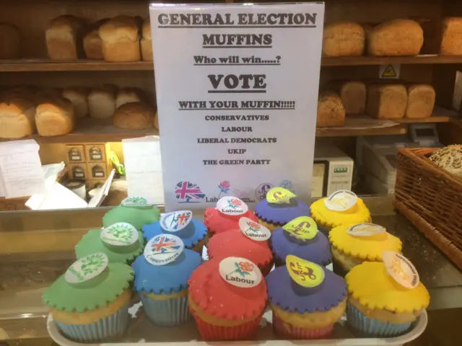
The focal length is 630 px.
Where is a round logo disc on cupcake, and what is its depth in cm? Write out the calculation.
Pixel: (86, 268)
Edge pixels: (65, 279), (107, 257)
Size in the image = √((107 - 65)² + (279 - 257)²) = 47 px
Real size ≈ 4.7 cm
Distance = focal length · real size / size in the image = 630 · 4.7 / 47 = 63.0 cm
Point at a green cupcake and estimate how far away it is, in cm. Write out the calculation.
Pixel: (112, 243)
Edge pixels: (76, 245), (144, 241)
Size in the image = √((144 - 76)² + (245 - 241)²) = 68 px
Real size ≈ 7.5 cm
Distance = focal length · real size / size in the image = 630 · 7.5 / 68 = 69.5 cm
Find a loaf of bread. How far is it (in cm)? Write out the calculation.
Pixel: (395, 38)
Edge pixels: (367, 42), (423, 34)
Size in the image = √((423 - 367)² + (42 - 34)²) = 57 px
Real size ≈ 13.7 cm
Distance = focal length · real size / size in the image = 630 · 13.7 / 57 = 151.4 cm
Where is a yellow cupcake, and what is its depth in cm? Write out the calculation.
Pixel: (361, 244)
Edge pixels: (331, 246), (401, 241)
Size in the image = √((401 - 331)² + (246 - 241)²) = 70 px
Real size ≈ 7.6 cm
Distance = focal length · real size / size in the image = 630 · 7.6 / 70 = 68.4 cm
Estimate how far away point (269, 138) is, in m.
0.808
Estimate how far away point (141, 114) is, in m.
1.561
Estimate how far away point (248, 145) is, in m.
0.809
